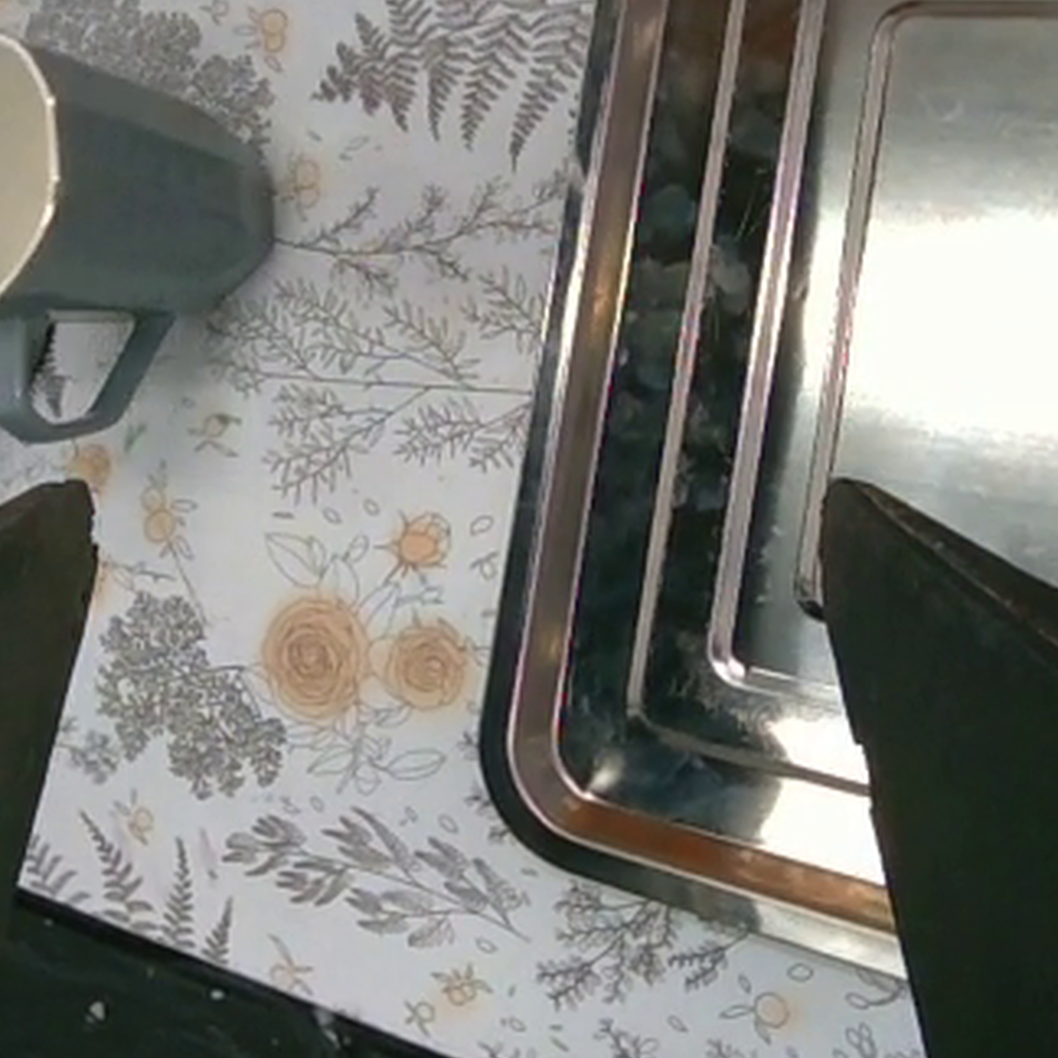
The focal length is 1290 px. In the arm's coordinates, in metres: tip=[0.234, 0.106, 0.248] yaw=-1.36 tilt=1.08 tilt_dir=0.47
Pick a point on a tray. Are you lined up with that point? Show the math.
Tray: at (1046, 99)
Where the gripper would land if lowered vertically: (824, 520)
Offset right in the image ≈ 0.064 m
Offset up in the image ≈ 0.113 m
Image right, in the arm's axes = (cos(yaw), sin(yaw)) = (cos(-1.36), sin(-1.36)) = (0.209, -0.978)
Image up, in the arm's axes = (-sin(yaw), cos(yaw)) = (0.978, 0.209)
Move = offset right · image right + offset up · image up = 0.064 · (0.209, -0.978) + 0.113 · (0.978, 0.209) = (0.124, -0.039) m
New position = tip + move = (0.234, 0.106) + (0.124, -0.039) = (0.358, 0.067) m
Distance to move = √(0.124² + (-0.039)²) = 0.130 m
Lined up (within 0.02 m)? 0.130 ≥ 0.02, so no
